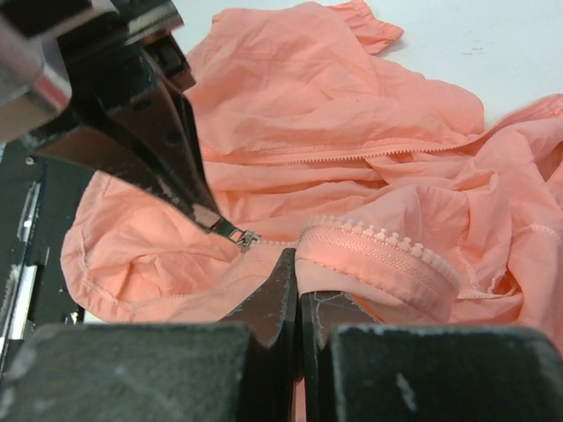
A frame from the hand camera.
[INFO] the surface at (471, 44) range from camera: 0.47 meters
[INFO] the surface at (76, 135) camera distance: 0.14 meters
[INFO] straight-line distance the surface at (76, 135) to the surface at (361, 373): 0.14 meters
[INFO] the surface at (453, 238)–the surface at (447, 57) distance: 0.29 meters
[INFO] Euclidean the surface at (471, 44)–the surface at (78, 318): 0.54 meters
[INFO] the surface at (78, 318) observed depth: 0.35 meters
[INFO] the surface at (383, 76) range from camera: 0.39 meters
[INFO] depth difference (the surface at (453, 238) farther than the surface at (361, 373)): 0.25 meters
